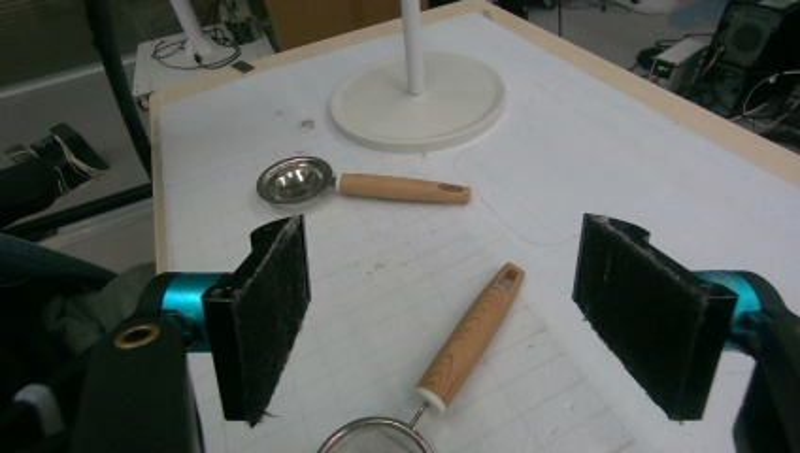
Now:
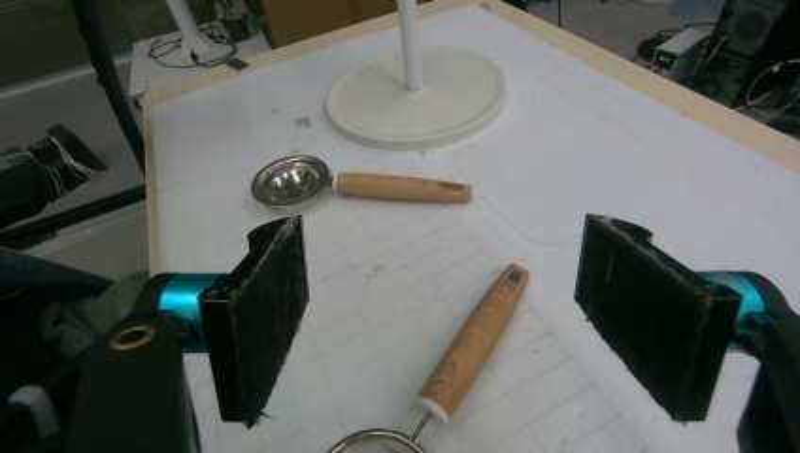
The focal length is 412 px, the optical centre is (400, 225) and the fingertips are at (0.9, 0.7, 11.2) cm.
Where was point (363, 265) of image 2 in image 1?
[364, 262]
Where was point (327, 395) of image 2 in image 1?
[328, 386]
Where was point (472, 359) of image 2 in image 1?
[468, 352]
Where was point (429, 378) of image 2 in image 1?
[427, 370]
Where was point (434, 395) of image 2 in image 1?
[432, 385]
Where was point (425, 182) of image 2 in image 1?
[425, 183]
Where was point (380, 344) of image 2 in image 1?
[380, 338]
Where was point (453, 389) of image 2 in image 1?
[450, 380]
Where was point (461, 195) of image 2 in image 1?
[460, 196]
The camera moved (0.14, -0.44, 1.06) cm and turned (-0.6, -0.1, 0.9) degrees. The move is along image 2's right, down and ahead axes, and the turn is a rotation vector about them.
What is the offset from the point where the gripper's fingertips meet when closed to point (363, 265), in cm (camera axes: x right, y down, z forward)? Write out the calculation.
Match in image 1: (364, 262)
Lens distortion: small
Corrected for the turn = (364, 262) rotated by (0.6, 0.1, -0.9) degrees = (365, 258)
Shift in y = 258 - 265 = -7 px, too small to triangulate
Depth ≈ 32.4 cm
Right of the camera = (x - centre x) · depth / focal length = (363 - 400) · 32.4 / 412 = -2.9 cm
Down from the camera = (y - centre y) · depth / focal length = (265 - 225) · 32.4 / 412 = 3.1 cm
From the fingertips = (right, down, depth) - fingertips = (-2.9, 3.1, 32.4) - (0.9, 0.7, 11.2) = (-3.8, 2.4, 21.2) cm
If I closed now, would that point be between the fingertips? no
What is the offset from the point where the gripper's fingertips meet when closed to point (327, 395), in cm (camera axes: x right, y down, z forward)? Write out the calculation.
Match in image 1: (328, 386)
Lens distortion: small
Corrected for the turn = (328, 386) rotated by (0.6, 0.1, -0.9) degrees = (332, 382)
Shift in y = 382 - 395 = -13 px
Pixels from centre = 382 - 225 = 157 px
Depth = (focal length · move down - pixels from centre · move ahead) / shift = (412 · (-0.44) - 157 · 1.06) / (-13) = (-181.28 - 166.42) / (-13) = -347.7 / (-13) = 26.7 cm
Right of the camera = (x - centre x) · depth / focal length = (327 - 400) · 26.7 / 412 = -4.7 cm
Down from the camera = (y - centre y) · depth / focal length = (395 - 225) · 26.7 / 412 = 11.0 cm
From the fingertips = (right, down, depth) - fingertips = (-4.7, 11.0, 26.7) - (0.9, 0.7, 11.2) = (-5.6, 10.3, 15.5) cm
If I closed now, would that point be between the fingertips? no
